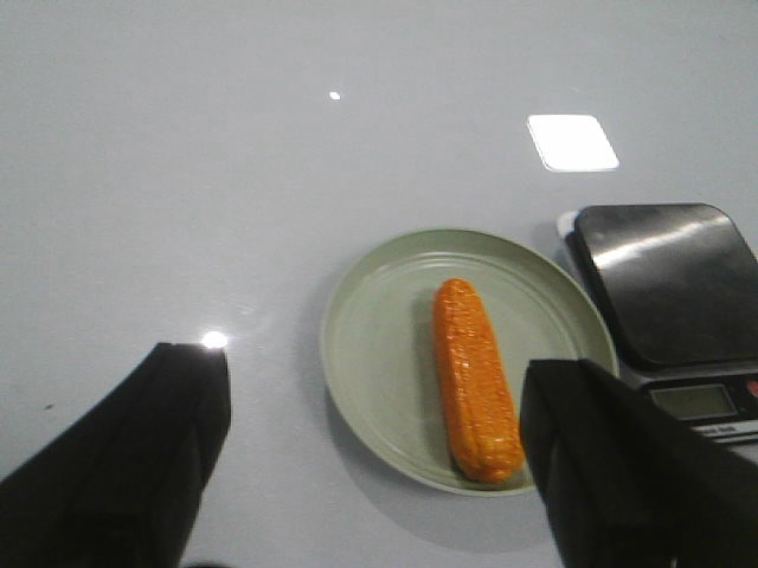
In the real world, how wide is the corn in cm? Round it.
I'd estimate 4 cm.

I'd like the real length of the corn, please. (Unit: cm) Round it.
Around 13 cm long.

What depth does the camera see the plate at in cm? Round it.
Somewhere near 39 cm.

